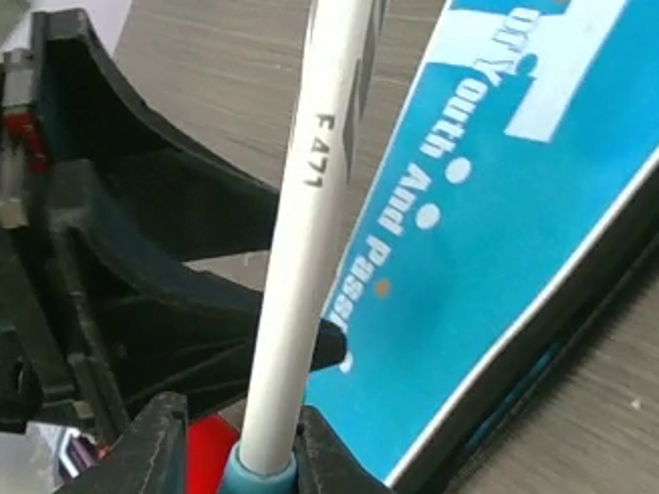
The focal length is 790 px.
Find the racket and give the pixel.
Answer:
(333, 121)

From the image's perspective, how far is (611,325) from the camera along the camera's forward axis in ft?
1.061

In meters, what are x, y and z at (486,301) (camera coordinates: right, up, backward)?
(0.063, -0.023, -0.328)

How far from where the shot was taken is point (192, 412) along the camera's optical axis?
25.8 cm

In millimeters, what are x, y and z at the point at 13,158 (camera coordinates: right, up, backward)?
(-85, 24, -208)

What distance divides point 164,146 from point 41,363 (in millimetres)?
88

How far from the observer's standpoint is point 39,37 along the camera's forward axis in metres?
0.240

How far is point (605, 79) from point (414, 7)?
161 millimetres

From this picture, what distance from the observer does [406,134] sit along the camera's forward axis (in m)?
0.396

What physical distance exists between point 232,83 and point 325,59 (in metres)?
0.483

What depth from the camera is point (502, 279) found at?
326mm

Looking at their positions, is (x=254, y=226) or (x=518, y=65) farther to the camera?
(x=518, y=65)

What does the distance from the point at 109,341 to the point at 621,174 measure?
0.196m

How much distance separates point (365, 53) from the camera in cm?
10.8

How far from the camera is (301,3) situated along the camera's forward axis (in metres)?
0.539

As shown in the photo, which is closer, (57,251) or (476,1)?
(57,251)

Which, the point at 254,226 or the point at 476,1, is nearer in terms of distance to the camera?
the point at 254,226

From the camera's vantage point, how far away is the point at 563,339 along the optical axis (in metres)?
0.320
